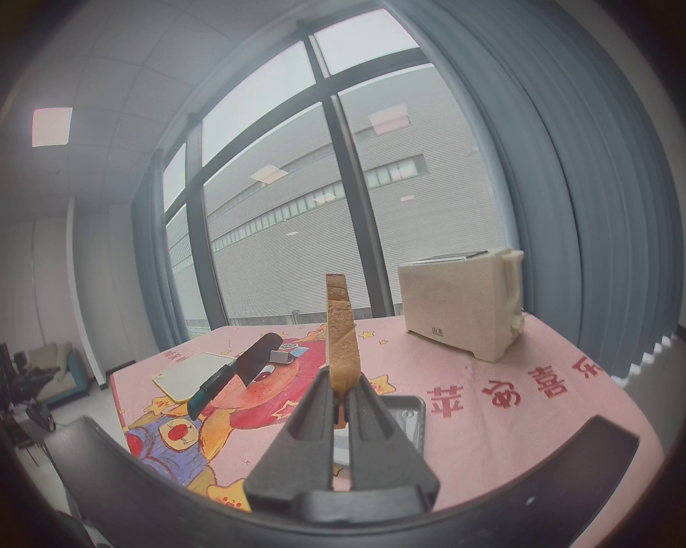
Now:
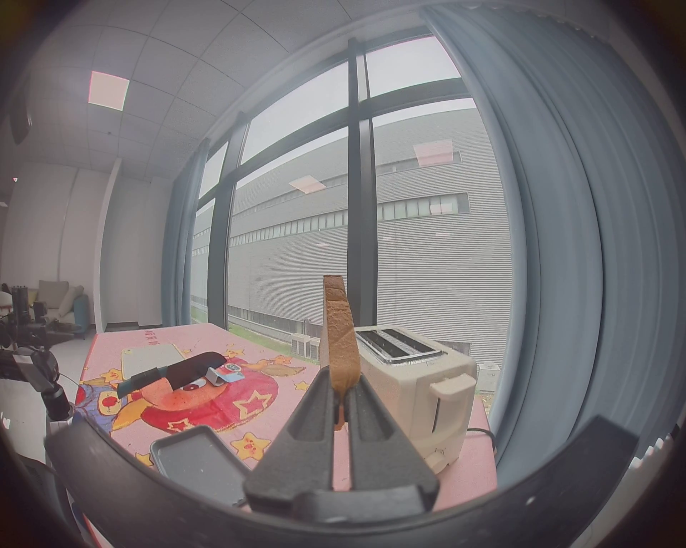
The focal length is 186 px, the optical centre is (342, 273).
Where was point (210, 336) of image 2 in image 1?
[237, 334]
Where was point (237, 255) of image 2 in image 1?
[225, 257]
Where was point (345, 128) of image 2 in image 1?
[317, 105]
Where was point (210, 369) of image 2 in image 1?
[273, 352]
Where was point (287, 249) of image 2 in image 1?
[281, 234]
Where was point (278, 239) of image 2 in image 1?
[268, 227]
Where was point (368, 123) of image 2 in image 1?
[336, 98]
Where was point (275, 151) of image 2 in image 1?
[241, 141]
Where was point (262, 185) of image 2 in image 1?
[235, 179]
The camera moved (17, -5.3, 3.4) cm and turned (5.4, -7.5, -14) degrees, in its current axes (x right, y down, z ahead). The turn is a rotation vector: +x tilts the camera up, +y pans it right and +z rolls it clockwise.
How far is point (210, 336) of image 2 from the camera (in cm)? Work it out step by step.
Same point in image 1: (237, 334)
Lens distortion: too large to triangulate
Estimated depth: about 66.5 cm
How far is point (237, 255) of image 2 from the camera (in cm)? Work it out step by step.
Same point in image 1: (225, 257)
Lens distortion: too large to triangulate
Estimated depth: about 147.4 cm
